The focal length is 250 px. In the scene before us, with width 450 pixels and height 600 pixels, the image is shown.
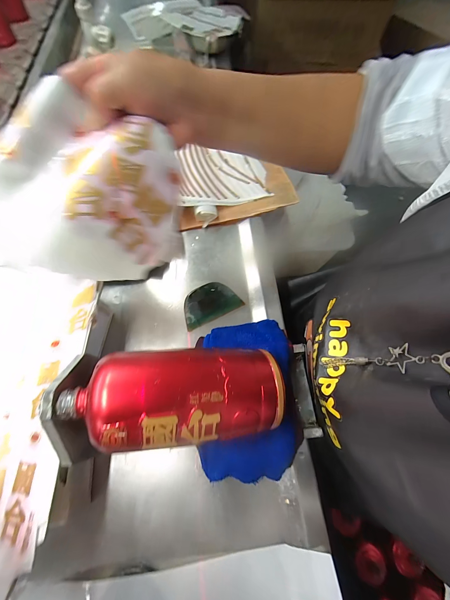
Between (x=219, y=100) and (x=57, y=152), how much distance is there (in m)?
0.149

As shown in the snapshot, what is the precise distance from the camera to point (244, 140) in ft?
0.855

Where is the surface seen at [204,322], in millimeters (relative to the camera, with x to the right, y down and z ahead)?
(-32, 33, 353)

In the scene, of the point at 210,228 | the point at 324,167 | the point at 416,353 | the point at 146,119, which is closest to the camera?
the point at 416,353

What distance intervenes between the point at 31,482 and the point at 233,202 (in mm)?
458

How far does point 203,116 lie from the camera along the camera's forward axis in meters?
0.229

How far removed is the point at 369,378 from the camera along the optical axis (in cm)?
19.5

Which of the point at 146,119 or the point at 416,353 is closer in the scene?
the point at 416,353

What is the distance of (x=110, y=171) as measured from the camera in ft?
0.655

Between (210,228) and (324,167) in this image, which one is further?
(210,228)

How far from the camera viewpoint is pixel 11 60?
0.623 metres

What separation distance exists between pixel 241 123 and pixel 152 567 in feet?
1.493

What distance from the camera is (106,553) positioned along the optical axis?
0.805 feet

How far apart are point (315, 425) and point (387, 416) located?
0.446 feet

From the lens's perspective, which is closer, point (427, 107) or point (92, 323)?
point (427, 107)

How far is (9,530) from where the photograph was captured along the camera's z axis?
0.200 m

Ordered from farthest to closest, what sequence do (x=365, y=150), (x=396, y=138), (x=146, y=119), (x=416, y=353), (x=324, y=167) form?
(x=324, y=167) → (x=365, y=150) → (x=396, y=138) → (x=146, y=119) → (x=416, y=353)

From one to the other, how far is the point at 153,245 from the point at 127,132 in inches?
3.72

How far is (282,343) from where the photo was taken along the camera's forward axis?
288 millimetres

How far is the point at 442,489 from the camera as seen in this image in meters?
0.147

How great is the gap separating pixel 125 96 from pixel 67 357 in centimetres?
25.8

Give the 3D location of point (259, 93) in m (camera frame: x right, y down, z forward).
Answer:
(0.031, -0.197, 0.241)

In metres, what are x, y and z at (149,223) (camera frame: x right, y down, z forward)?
(-0.072, -0.072, 0.230)
